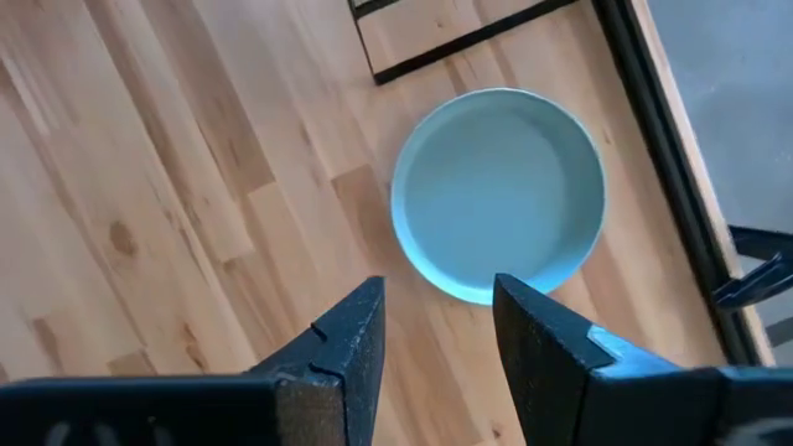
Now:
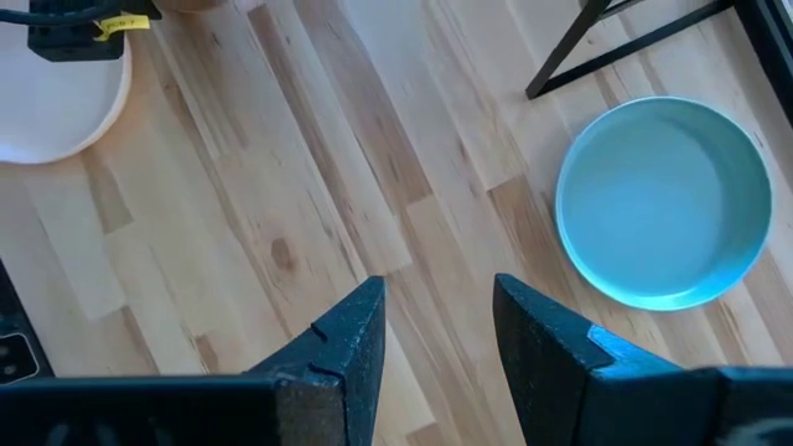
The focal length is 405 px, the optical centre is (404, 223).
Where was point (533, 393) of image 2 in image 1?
on the gripper
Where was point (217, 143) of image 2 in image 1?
[46, 119]
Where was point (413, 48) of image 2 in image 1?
[255, 25]
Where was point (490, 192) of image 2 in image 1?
[333, 181]
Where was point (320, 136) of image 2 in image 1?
[157, 117]
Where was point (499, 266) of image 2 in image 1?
[342, 257]
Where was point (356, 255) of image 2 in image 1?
[197, 241]
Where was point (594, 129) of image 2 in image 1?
[436, 120]
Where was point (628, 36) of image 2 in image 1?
[480, 21]
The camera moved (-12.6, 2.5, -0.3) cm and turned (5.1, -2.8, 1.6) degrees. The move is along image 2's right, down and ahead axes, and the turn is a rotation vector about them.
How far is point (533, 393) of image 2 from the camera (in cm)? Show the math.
Match in image 1: it moves with the camera, so can't triangulate
Estimated depth ≈ 8.1 cm
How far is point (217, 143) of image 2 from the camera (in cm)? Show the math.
Match in image 1: (46, 119)
Lens distortion: small
Without the rotation = (46, 119) rotated by (-5.1, 2.8, -1.6) degrees = (83, 169)
Parallax in x = 83 - 217 = -134 px
Pixels from centre = 83 - 404 = -321 px
Depth = (focal length × move right - pixels from centre × move ahead) / parallax = (405 × (-12.6) - (-321) × (-0.3)) / (-134) = (-5103 - 96.3) / (-134) = -5199.3 / (-134) = 38.8 cm
